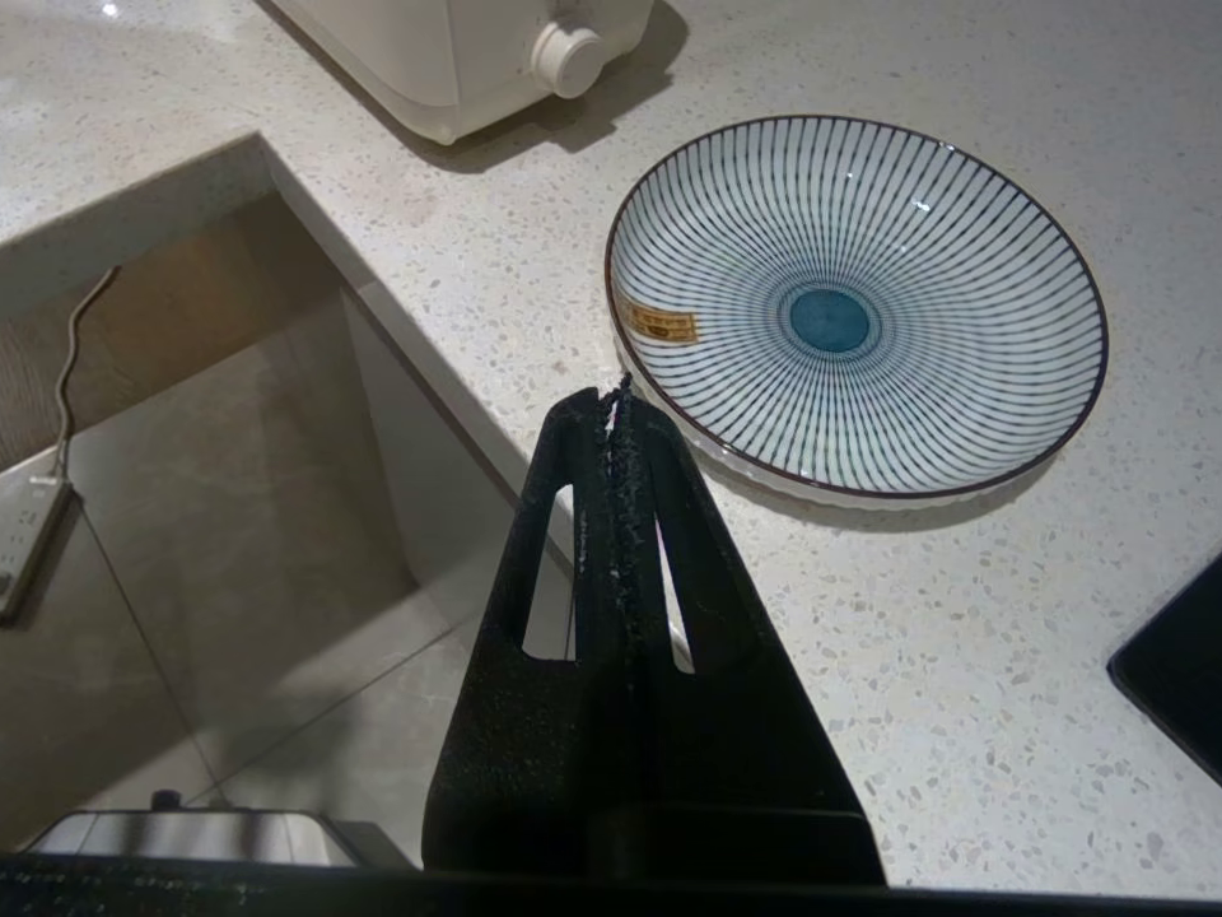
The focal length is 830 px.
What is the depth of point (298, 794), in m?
1.053
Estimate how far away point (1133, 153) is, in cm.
39.1
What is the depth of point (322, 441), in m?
1.323
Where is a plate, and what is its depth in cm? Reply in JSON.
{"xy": [853, 307], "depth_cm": 33.0}
